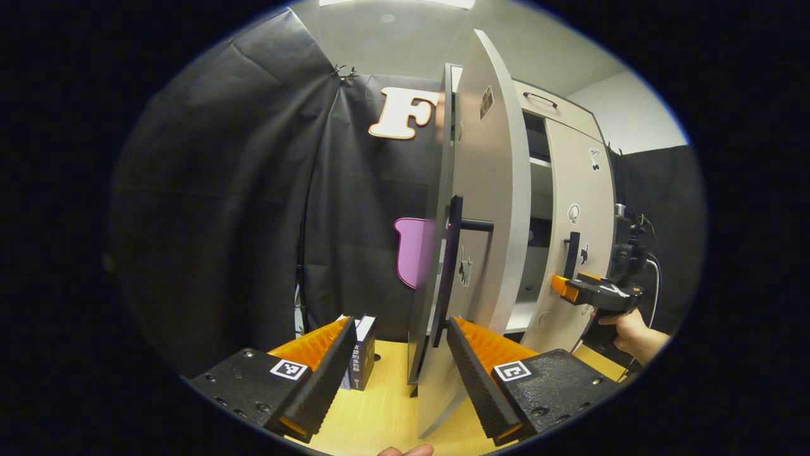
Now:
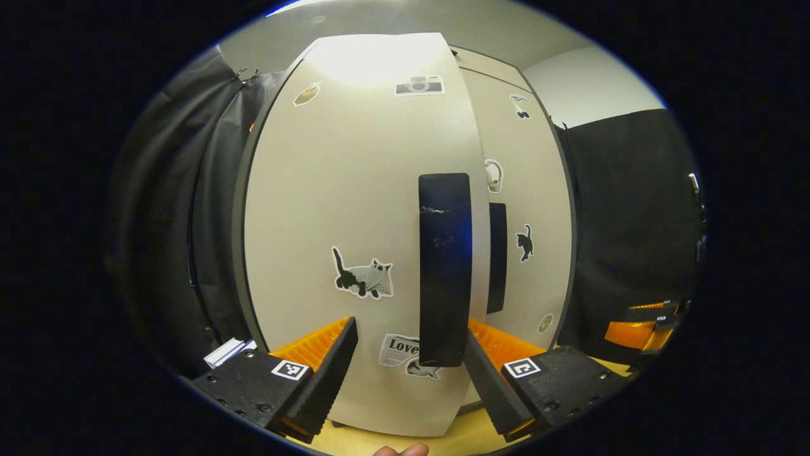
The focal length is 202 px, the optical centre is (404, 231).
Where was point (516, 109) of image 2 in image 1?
[592, 163]
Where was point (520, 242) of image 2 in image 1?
[582, 254]
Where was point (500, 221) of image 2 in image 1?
[576, 244]
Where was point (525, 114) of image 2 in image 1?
[597, 166]
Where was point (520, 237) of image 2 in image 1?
[582, 250]
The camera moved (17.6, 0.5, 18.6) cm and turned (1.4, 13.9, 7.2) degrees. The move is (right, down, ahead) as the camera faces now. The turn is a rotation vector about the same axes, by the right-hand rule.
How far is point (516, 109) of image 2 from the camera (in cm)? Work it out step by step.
In image 1: (592, 163)
Lens distortion: too large to triangulate
Depth ≈ 27.1 cm
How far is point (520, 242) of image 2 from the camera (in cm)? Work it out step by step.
In image 1: (582, 254)
Lens distortion: too large to triangulate
Depth ≈ 25.2 cm
